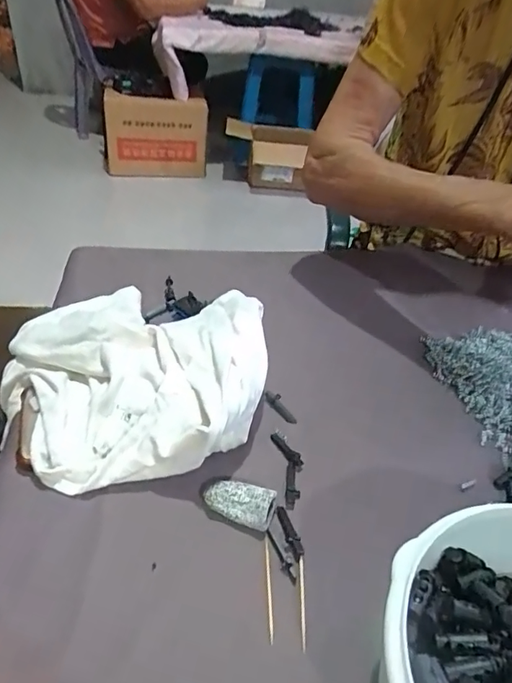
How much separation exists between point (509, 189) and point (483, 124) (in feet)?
0.56

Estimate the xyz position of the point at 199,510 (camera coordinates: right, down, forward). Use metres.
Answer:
(-0.037, 0.113, 0.331)

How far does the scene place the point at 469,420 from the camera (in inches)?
16.26

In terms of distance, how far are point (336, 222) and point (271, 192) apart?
1398mm

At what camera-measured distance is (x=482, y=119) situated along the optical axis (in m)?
0.51

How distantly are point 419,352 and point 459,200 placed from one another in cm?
15.1

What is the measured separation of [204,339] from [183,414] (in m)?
0.07

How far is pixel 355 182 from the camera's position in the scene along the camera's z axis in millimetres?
477

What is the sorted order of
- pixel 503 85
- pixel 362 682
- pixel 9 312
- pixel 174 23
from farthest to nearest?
pixel 174 23, pixel 9 312, pixel 503 85, pixel 362 682

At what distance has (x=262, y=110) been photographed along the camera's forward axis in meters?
2.22

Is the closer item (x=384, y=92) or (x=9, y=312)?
(x=384, y=92)

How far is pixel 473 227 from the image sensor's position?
1.316ft

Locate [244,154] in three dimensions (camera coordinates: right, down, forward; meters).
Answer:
(-0.046, -0.751, 1.991)

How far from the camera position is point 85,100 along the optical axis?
89.33 inches

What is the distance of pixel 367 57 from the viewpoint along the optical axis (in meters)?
0.48

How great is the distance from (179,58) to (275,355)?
177.9 cm

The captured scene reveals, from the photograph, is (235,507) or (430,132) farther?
(430,132)

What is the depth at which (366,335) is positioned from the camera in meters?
0.49

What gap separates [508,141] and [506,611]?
1.529ft

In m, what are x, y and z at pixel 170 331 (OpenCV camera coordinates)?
(-0.069, -0.008, 0.399)

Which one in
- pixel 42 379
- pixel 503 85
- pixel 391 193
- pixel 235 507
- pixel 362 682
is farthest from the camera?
pixel 503 85

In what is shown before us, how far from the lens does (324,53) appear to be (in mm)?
1717
